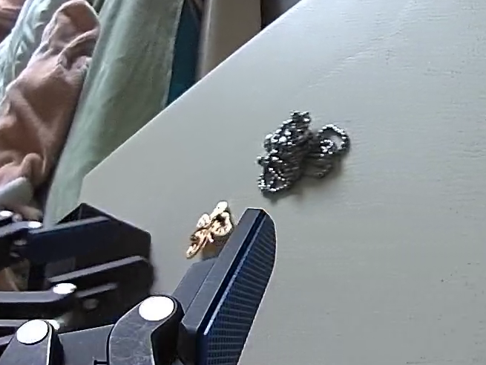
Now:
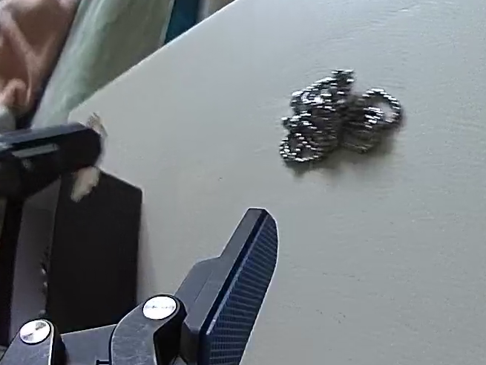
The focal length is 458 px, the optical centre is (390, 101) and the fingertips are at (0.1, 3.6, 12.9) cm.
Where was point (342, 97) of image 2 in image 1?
[301, 134]
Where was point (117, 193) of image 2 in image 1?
[130, 237]
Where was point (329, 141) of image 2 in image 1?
[294, 172]
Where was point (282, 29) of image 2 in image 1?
[260, 84]
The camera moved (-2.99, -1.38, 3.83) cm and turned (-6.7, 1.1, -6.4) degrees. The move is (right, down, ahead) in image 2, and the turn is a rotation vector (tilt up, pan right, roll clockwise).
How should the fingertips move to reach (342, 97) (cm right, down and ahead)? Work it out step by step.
Same point in image 1: (301, 134)
Lens distortion: small
With the camera's turn undone = (301, 134) rotated by (6.7, -1.1, 6.4) degrees = (292, 70)
Shift in x = 292 − 342 = -50 px
Pixels from centre = 292 − 390 = -98 px
Depth = (focal length × move right − pixels from centre × move ahead) ÷ shift = (458 × (-2.99) − (-98) × 3.83) ÷ (-50) = (-1369.42 − (-375.34)) ÷ (-50) = -994.08 ÷ (-50) = 19.9 cm
Right of the camera = (x − centre x) × depth ÷ focal length = (342 − 390) × 19.9 ÷ 458 = -2.1 cm
Down from the camera = (y − centre y) × depth ÷ focal length = (97 − 101) × 19.9 ÷ 458 = -0.2 cm
From the fingertips = (right, down, depth) − fingertips = (-2.1, -0.2, 19.9) − (0.1, 3.6, 12.9) = (-2.2, -3.8, 7.0) cm
Between the fingers? no
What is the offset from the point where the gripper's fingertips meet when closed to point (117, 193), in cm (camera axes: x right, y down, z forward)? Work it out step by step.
Same point in image 1: (130, 237)
Lens distortion: too large to triangulate
Estimated depth ≈ 23.6 cm
Right of the camera ≈ -16.4 cm
Down from the camera ≈ 5.5 cm
From the fingertips = (right, down, depth) − fingertips = (-16.4, 5.5, 23.6) − (0.1, 3.6, 12.9) = (-16.5, 1.9, 10.7) cm
Between the fingers? no
